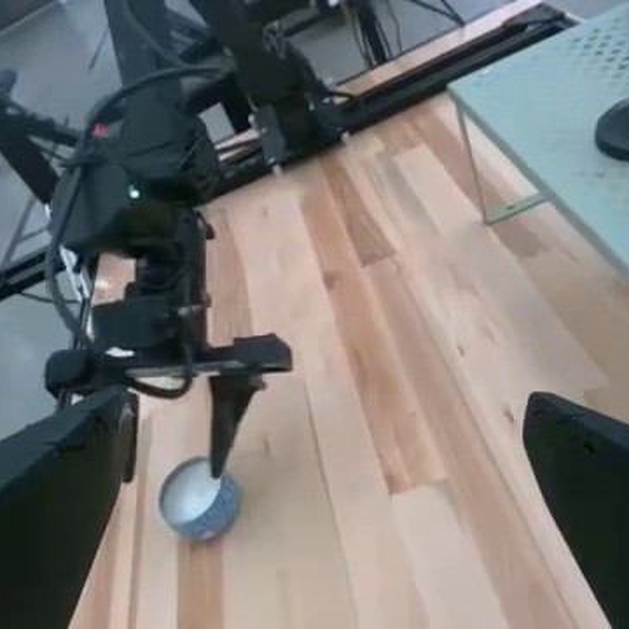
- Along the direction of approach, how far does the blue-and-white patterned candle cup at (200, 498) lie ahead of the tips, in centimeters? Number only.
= 27
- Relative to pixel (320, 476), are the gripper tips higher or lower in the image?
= Higher
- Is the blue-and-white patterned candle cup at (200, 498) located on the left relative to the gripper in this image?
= Yep
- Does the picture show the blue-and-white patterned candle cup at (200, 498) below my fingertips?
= Yep
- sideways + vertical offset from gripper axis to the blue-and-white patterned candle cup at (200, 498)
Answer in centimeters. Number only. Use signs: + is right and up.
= (-7, -23)
